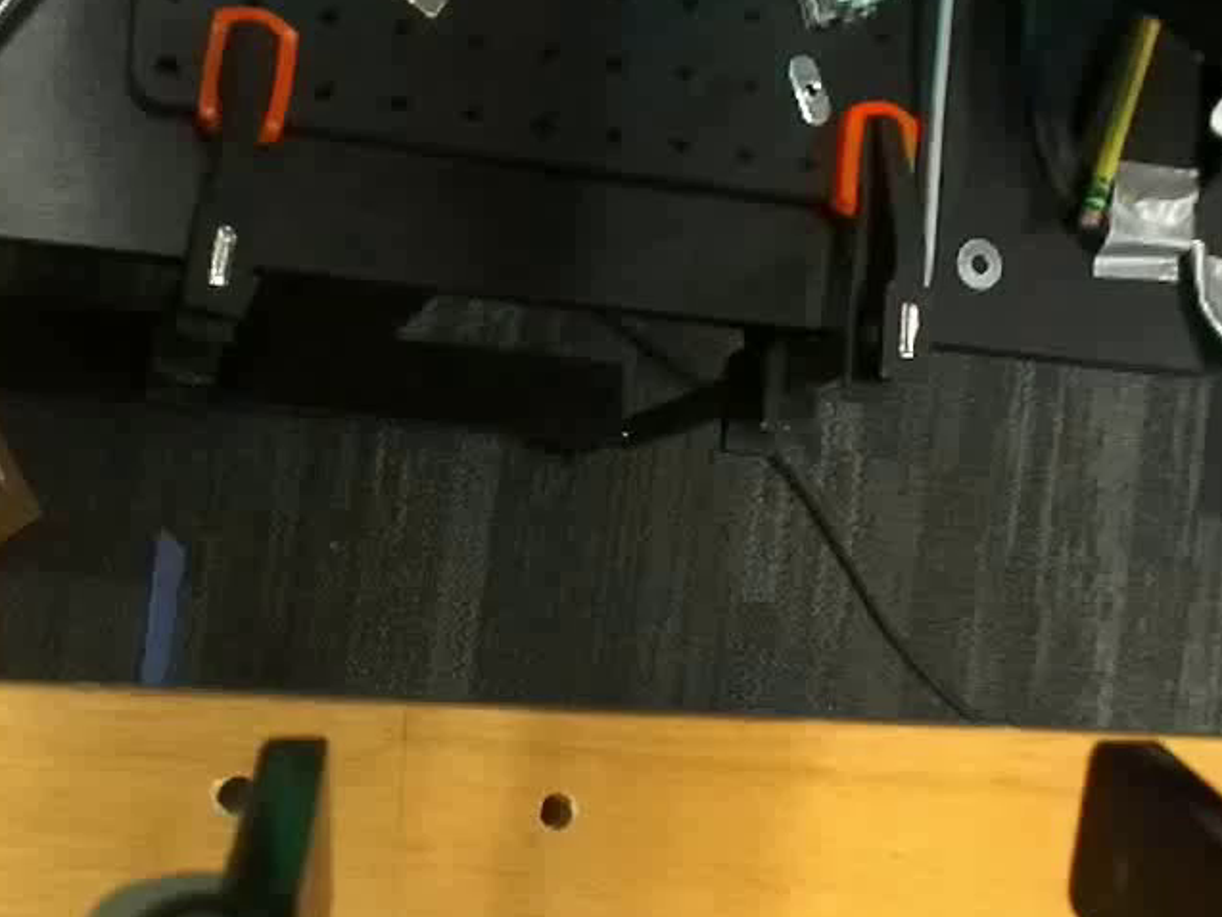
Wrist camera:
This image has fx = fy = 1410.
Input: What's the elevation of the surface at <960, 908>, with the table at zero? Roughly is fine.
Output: 0.00 metres
